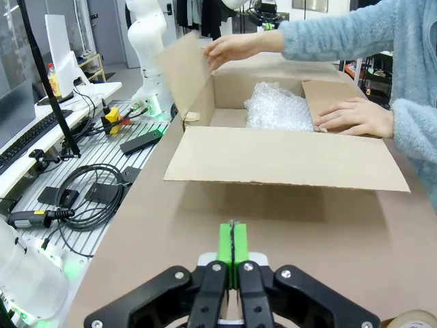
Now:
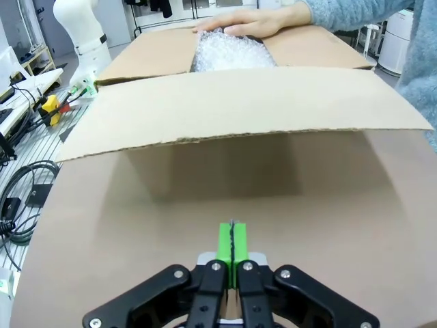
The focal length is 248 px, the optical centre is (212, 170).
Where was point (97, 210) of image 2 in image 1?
[172, 212]
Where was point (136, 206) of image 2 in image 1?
[203, 213]
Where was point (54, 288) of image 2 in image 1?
[132, 263]
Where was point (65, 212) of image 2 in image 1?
[144, 211]
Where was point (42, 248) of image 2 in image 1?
[122, 234]
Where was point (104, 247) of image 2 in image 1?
[177, 238]
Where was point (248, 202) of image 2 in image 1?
[282, 222]
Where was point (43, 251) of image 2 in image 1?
[122, 236]
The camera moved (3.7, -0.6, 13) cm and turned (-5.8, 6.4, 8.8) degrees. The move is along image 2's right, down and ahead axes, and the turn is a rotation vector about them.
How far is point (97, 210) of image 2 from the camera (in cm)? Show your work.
Same point in image 1: (172, 212)
Lens distortion: too large to triangulate
Depth ≈ 28.2 cm
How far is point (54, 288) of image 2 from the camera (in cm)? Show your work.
Same point in image 1: (132, 263)
Lens distortion: too large to triangulate
Depth ≈ 21.5 cm
